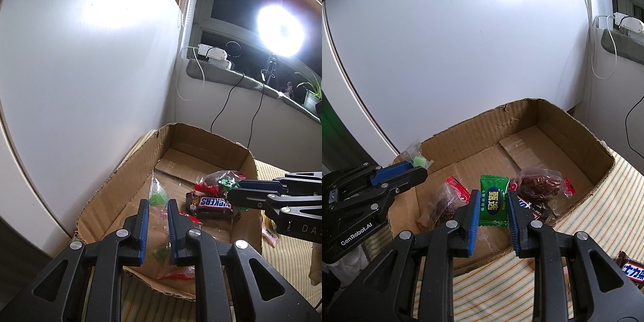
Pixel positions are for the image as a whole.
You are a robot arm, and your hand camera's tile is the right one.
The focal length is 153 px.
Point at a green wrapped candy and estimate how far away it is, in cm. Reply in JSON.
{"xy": [493, 206], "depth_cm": 11.2}
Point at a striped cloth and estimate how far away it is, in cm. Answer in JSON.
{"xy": [614, 198], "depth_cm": 16.0}
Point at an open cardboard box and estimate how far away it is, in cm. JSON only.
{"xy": [565, 129], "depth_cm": 20.4}
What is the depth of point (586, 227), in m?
0.15
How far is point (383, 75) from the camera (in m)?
0.15
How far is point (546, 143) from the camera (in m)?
0.24
